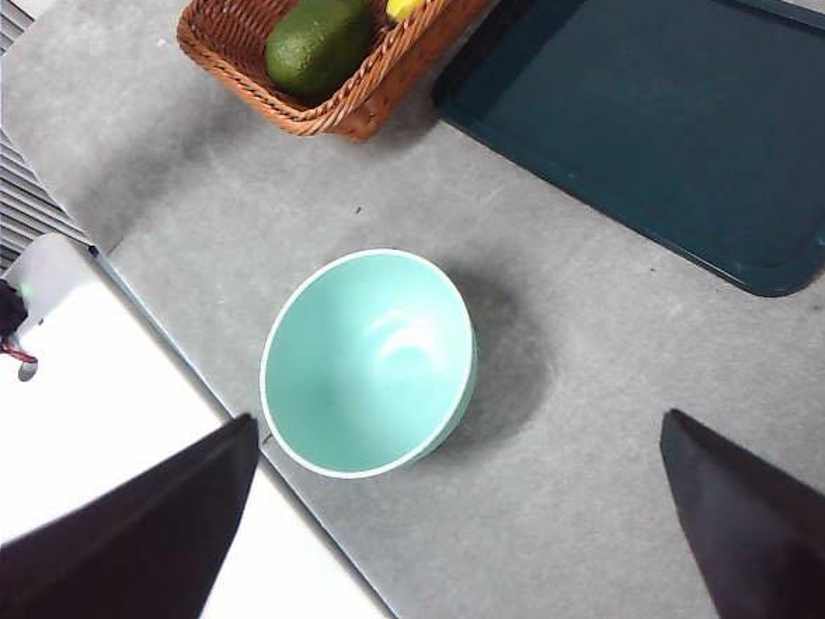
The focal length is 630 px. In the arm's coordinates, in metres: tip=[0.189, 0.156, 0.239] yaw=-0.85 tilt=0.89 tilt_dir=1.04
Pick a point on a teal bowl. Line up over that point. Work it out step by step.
Teal bowl: at (368, 361)
Where the gripper would land: (621, 531)
Error right in the image ≈ -0.139 m
Error up in the image ≈ 0.097 m
Image right, in the arm's axes = (cos(yaw), sin(yaw)) = (cos(-0.85), sin(-0.85)) = (0.660, -0.751)
Image up, in the arm's axes = (-sin(yaw), cos(yaw)) = (0.751, 0.660)
Move = error right × image right + error up × image up = -0.139 × (0.660, -0.751) + 0.097 × (0.751, 0.660) = (-0.019, 0.168) m
Target = tip + move = (0.189, 0.156) + (-0.019, 0.168) = (0.170, 0.324) m
Distance to move = √((-0.019)² + 0.168²) = 0.169 m
Lined up already (within 0.02 m)? 0.169 ≥ 0.02, so no
